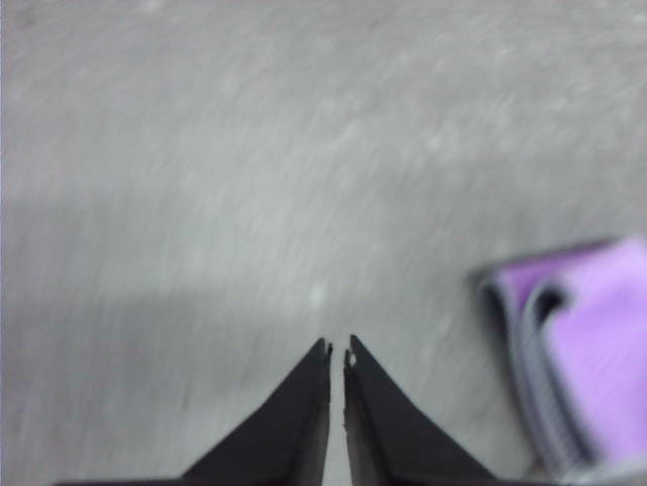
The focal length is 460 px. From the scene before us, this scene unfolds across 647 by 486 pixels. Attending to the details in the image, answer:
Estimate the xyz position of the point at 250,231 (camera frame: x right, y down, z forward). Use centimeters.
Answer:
(-5.1, -0.6, 27.0)

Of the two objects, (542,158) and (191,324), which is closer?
(191,324)

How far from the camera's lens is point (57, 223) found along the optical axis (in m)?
0.250

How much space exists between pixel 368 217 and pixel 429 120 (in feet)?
0.312

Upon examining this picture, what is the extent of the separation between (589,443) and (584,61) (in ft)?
1.016

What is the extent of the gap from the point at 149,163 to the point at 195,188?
32 millimetres

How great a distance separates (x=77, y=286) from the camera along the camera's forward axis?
9.39 inches

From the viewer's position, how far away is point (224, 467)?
0.071 metres

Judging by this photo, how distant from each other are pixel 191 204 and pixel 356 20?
201 mm

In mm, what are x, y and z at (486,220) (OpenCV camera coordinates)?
(100, -15, 305)

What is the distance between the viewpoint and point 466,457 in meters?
0.075

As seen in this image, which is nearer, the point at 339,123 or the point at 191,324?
the point at 191,324

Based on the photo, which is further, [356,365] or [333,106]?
[333,106]

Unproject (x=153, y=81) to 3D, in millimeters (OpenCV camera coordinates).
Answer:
(-119, -104, 299)

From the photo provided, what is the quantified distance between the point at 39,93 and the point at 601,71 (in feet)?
1.383

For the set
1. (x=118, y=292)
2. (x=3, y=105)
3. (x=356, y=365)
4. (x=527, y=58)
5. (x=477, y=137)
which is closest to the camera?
(x=356, y=365)

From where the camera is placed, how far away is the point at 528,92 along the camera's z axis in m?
0.362

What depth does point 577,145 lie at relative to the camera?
348 millimetres

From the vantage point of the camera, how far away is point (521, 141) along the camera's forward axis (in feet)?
1.113

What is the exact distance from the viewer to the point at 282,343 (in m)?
0.246

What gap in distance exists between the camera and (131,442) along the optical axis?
214mm

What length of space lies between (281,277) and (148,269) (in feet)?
0.235

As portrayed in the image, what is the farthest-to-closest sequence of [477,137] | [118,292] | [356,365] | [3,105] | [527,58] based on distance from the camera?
[527,58]
[477,137]
[3,105]
[118,292]
[356,365]
